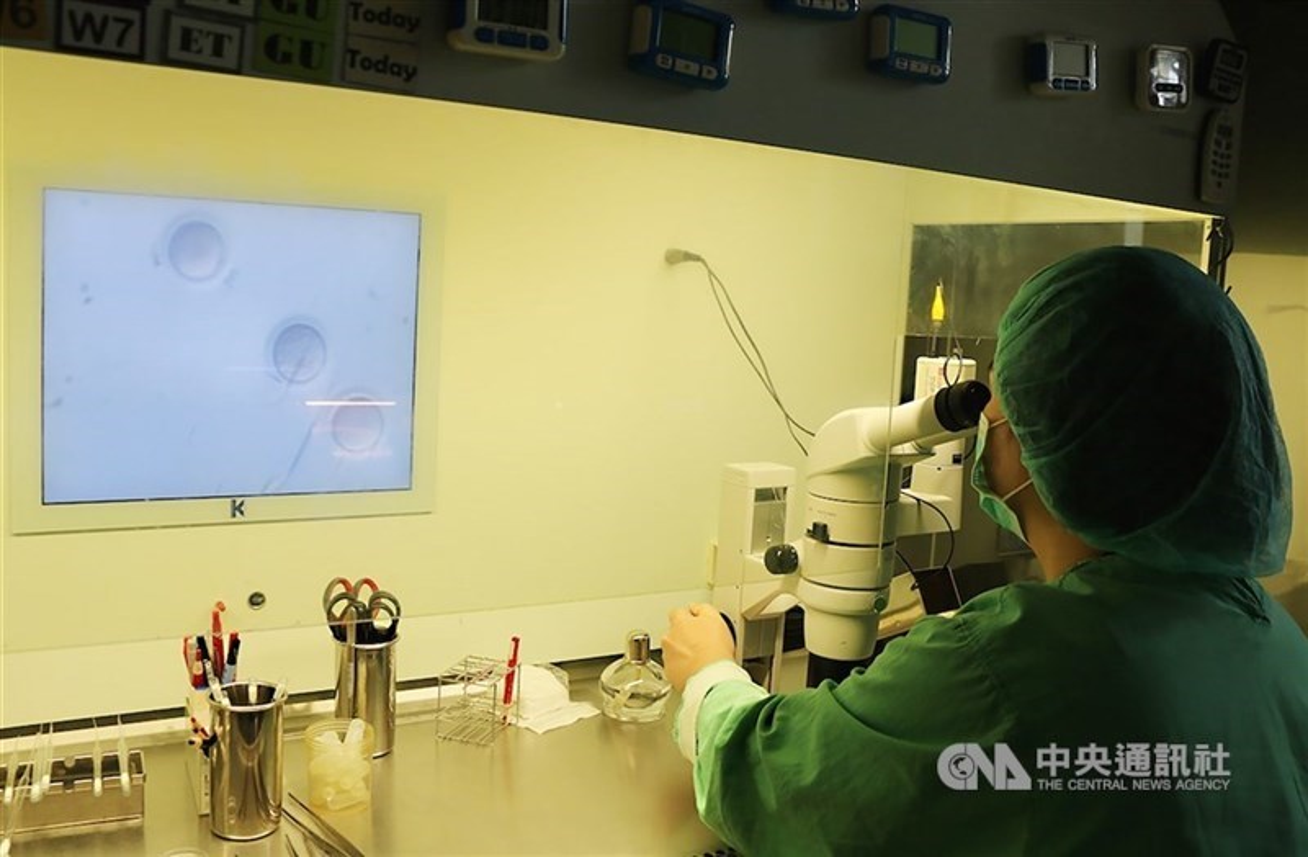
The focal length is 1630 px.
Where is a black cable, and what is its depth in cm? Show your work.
Location: (746, 352)
Edge pixels: (700, 257), (806, 453)
Span in pixels = √((806 − 700)² + (453 − 257)²) = 223 px
True span ≈ 24.2 cm
Depth = focal length × true span / span in pixels = 1630 × 24.2 / 223 = 176.9 cm
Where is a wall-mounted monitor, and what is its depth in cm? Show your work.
Location: (223, 362)
Edge pixels: (40, 378), (416, 349)
Span in pixels = √((416 − 40)² + (378 − 349)²) = 377 px
True span ≈ 34.4 cm
Depth = focal length × true span / span in pixels = 1630 × 34.4 / 377 = 148.7 cm
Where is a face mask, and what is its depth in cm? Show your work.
Location: (985, 489)
Edge pixels: (981, 414), (1024, 542)
Span in pixels = √((1024 − 981)² + (542 − 414)²) = 135 px
True span ≈ 10.6 cm
Depth = focal length × true span / span in pixels = 1630 × 10.6 / 135 = 128.0 cm
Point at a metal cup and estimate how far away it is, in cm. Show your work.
Location: (246, 761)
Edge pixels: (242, 839), (249, 682)
Span in pixels = √((249 − 242)² + (839 − 682)²) = 157 px
True span ≈ 12.3 cm
Depth = focal length × true span / span in pixels = 1630 × 12.3 / 157 = 127.7 cm
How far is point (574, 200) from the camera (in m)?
1.650
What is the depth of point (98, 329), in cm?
142.4
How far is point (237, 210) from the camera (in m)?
1.463
